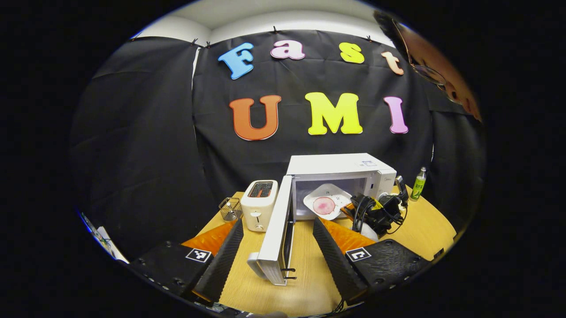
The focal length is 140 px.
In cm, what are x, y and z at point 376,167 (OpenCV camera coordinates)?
(33.3, 2.2, 41.8)

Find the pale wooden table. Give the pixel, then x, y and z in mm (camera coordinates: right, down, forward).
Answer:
[305, 265], at (67, 333, 293)

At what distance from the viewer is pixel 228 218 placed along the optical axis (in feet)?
1.63

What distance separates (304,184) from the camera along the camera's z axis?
501mm

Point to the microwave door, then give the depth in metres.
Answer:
[276,236], 0.187 metres

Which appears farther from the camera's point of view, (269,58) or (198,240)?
(269,58)

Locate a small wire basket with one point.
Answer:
(229,208)

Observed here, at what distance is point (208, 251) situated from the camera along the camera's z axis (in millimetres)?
74

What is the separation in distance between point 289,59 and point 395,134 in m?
0.85

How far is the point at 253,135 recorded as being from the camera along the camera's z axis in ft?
2.49

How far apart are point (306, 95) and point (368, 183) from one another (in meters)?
0.61

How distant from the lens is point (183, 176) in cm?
65.6

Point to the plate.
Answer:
[329, 201]

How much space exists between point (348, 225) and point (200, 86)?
3.724 ft

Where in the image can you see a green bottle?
(418, 183)

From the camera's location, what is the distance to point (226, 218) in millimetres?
498

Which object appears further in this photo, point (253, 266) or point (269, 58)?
point (269, 58)

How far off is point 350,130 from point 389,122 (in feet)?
0.97

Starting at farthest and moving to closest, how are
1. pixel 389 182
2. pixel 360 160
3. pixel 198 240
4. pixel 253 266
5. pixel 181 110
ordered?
pixel 181 110, pixel 360 160, pixel 389 182, pixel 253 266, pixel 198 240

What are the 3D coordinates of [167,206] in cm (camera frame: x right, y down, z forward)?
(-63.6, 28.7, 55.8)

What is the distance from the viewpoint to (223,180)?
0.82 metres

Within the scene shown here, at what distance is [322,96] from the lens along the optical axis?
694 mm

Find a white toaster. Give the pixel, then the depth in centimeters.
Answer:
(258, 205), 41.7 centimeters
